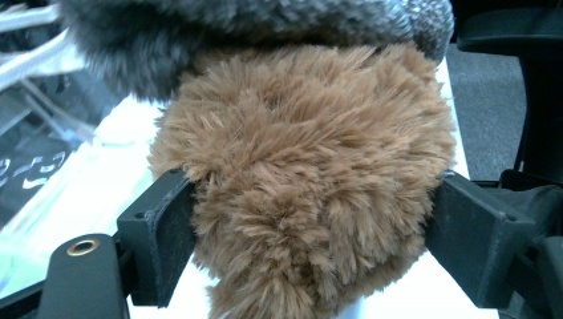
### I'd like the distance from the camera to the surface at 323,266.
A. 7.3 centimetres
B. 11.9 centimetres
A. 7.3 centimetres

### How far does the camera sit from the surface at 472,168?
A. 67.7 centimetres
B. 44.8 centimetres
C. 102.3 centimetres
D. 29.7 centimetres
C. 102.3 centimetres

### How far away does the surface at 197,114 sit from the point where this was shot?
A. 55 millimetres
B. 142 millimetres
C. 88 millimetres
C. 88 millimetres

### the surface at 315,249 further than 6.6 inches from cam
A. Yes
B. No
B. No

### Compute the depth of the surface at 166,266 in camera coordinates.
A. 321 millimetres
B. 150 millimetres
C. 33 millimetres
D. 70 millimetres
D. 70 millimetres

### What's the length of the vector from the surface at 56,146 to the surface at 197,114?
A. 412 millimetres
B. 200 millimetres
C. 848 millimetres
A. 412 millimetres

